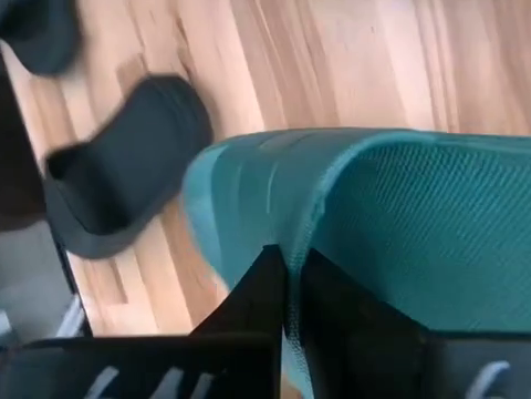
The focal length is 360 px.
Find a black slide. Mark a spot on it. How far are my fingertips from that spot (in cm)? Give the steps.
Where the fingertips would meet: pixel (294, 262), depth ≈ 10.9 cm
Black slide: pixel (113, 175), depth ≈ 29.6 cm
Ahead = object depth - fingertip depth = 29.6 - 10.9 = 18.7 cm
Right of the fingertips ≈ -13.2 cm
Down from the fingertips ≈ -3.9 cm
Distance = sqrt(ahead^2 + right^2 + down^2) = sqrt(18.7^2 + (-13.2)^2 + (-3.9)^2) = 23.2 cm
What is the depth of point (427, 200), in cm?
12.1
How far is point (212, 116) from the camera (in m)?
0.269
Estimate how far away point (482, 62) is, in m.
0.173
